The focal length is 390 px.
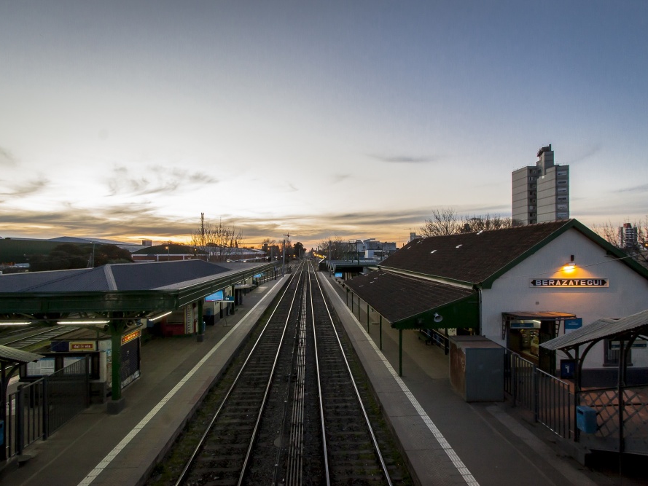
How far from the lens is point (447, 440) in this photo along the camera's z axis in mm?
8395

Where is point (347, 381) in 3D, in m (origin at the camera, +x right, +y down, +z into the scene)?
(0.78, 4.67, 13.23)

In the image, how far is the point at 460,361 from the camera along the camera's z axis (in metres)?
11.2

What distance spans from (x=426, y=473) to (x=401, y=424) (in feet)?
7.11

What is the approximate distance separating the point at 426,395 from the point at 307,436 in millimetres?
3977

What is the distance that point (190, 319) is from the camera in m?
20.3

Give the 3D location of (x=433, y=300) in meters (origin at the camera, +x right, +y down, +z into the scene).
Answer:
(3.93, 2.09, 14.17)

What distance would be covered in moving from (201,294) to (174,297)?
346 cm

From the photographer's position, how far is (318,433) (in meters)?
9.27

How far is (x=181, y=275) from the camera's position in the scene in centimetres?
1868

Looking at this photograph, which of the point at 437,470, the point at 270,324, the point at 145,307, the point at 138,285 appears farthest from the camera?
the point at 270,324

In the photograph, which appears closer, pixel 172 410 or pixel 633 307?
pixel 172 410

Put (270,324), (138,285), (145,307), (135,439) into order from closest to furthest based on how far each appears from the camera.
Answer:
(135,439), (145,307), (138,285), (270,324)

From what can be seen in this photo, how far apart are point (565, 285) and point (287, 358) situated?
10.6 m

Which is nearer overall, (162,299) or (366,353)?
(162,299)

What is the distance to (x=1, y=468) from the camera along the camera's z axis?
7.05 m

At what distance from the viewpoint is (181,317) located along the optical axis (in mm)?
20068

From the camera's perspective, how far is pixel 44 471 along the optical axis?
7.26 metres

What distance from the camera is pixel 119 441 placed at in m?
8.41

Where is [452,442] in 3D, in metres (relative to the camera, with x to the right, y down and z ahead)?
(2.70, 4.22, 8.29)

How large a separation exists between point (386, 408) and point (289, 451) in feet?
9.99

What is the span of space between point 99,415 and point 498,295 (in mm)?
12054
